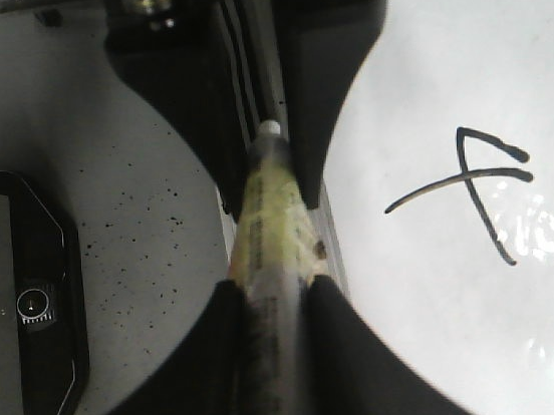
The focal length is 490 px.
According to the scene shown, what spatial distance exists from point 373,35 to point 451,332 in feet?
0.586

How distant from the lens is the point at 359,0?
0.323 feet

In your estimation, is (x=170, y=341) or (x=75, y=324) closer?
(x=75, y=324)

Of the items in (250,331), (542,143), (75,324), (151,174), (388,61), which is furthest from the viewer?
(151,174)

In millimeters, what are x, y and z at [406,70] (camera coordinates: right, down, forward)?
(69, -72, 258)

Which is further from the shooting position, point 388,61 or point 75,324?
point 75,324

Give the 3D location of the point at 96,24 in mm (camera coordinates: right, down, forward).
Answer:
(-420, -427, 1134)

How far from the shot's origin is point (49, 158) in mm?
1038

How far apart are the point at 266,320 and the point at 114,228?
39.29 inches

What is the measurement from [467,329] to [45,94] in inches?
41.86

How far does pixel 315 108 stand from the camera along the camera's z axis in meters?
0.122

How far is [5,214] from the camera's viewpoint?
82.5cm

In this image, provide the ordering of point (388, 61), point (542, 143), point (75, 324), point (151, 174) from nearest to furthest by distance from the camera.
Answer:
point (542, 143), point (388, 61), point (75, 324), point (151, 174)

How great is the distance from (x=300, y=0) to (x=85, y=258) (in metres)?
1.001

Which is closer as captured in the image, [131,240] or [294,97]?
[294,97]

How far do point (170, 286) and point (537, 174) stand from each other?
35.59 inches

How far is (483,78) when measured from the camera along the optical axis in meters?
0.237

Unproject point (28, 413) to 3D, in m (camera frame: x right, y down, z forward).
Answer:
(-0.396, 0.328, 0.805)

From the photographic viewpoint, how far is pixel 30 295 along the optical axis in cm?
80.2

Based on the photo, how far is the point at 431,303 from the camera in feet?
0.813

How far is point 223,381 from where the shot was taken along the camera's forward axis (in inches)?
3.00

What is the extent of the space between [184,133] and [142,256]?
961mm

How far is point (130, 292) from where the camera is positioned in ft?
3.337
